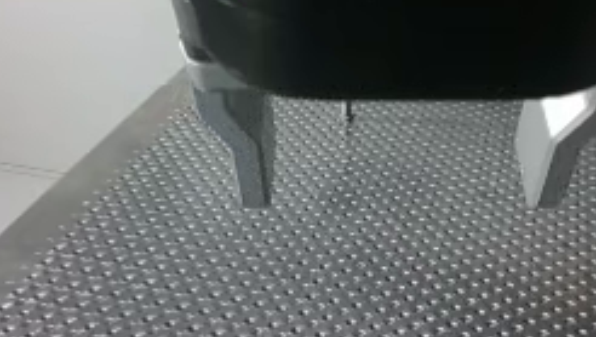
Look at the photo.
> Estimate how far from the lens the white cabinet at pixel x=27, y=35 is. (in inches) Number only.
67.5
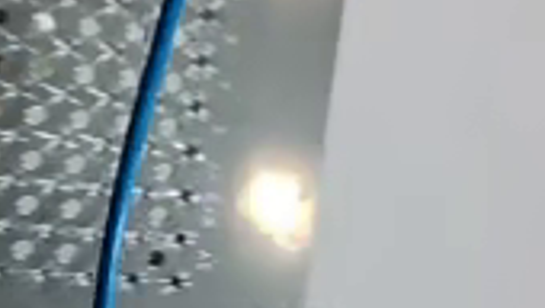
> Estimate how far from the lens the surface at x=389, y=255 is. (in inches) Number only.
19.1
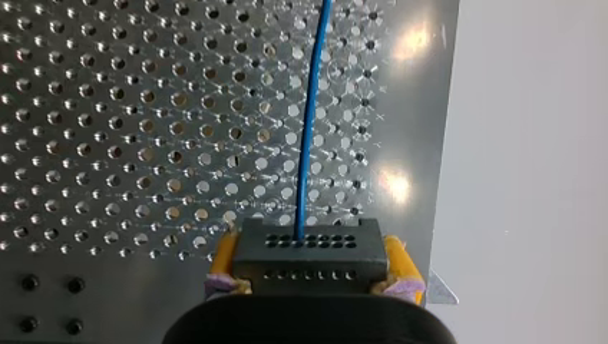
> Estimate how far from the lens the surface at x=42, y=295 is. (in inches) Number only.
11.9
